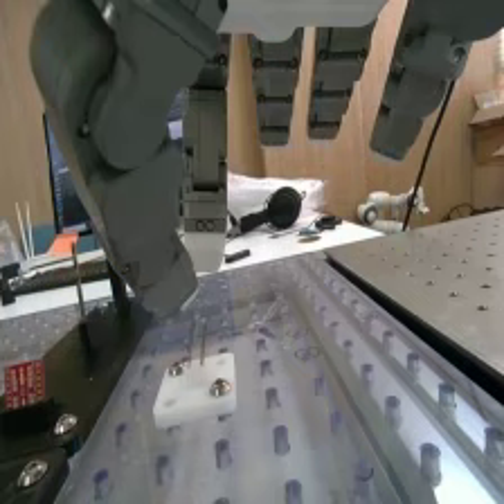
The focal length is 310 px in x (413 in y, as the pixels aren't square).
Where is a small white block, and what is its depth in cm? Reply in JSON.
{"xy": [185, 397], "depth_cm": 15.1}
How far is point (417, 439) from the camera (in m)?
0.115
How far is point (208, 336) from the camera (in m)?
0.223
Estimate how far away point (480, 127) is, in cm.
273.1
